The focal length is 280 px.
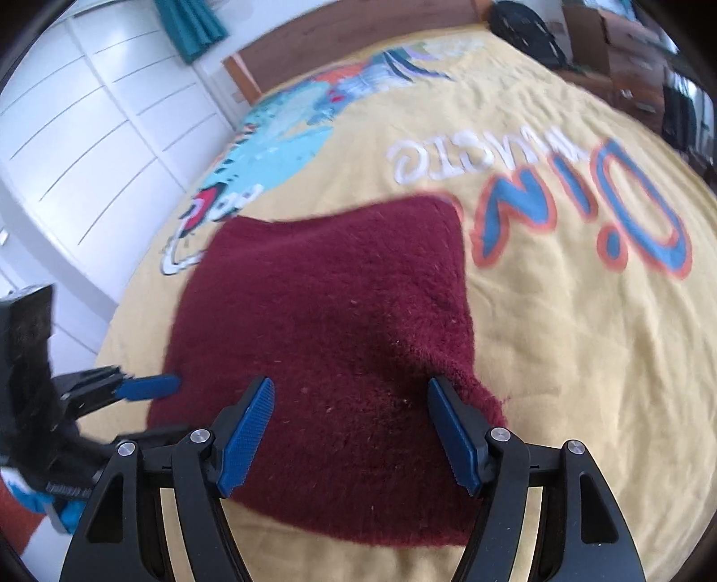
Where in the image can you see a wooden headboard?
(336, 49)

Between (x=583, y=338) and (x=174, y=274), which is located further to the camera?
(x=174, y=274)

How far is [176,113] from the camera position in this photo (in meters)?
1.143

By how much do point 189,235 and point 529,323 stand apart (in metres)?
0.646

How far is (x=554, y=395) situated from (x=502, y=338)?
5.4 cm

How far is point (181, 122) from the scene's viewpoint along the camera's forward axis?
1197mm

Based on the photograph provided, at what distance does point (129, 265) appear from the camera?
0.979 metres

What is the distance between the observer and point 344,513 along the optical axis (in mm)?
105

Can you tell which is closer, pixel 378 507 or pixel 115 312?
pixel 378 507

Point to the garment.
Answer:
[340, 313]

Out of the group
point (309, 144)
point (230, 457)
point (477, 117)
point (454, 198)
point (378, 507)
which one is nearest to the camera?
point (230, 457)

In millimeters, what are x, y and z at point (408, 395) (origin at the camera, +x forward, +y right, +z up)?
(124, 26, -43)

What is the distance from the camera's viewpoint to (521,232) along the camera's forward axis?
8.01 inches

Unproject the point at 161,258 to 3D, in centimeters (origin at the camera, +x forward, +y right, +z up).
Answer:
(56.8, -48.6, 11.6)

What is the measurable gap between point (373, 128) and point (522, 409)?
520 millimetres

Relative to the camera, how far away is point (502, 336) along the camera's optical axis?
6.64 inches

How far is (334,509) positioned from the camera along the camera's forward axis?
0.107 meters

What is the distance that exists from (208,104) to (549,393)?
89.00 inches

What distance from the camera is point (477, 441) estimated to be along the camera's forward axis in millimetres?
69
